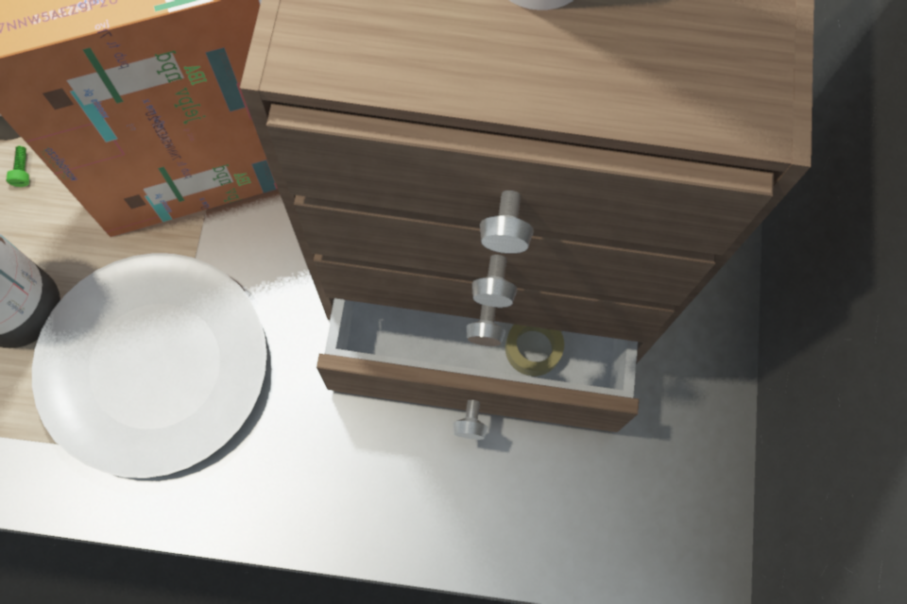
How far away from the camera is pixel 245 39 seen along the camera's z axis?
0.611 metres

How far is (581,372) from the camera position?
76.7 centimetres

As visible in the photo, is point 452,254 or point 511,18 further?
point 452,254

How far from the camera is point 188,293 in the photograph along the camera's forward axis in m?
0.782

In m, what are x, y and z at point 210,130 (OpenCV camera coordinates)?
(-0.189, -0.133, 0.700)

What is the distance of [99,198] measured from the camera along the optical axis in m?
0.739

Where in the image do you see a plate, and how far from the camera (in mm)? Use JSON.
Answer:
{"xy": [148, 365], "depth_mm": 766}

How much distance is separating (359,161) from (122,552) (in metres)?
1.194

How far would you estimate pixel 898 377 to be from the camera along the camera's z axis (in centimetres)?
52.9

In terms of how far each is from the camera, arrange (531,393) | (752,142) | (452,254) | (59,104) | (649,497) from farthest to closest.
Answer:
1. (649,497)
2. (531,393)
3. (59,104)
4. (452,254)
5. (752,142)

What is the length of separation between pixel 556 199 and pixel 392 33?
0.117 meters

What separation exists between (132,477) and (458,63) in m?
0.463

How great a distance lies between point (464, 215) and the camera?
0.505 metres

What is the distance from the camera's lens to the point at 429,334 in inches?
30.47

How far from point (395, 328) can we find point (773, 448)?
1.062 feet

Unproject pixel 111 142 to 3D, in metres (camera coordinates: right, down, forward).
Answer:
(-0.255, -0.118, 0.672)

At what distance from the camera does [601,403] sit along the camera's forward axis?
67.9 cm

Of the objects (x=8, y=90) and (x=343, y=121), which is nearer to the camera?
(x=343, y=121)
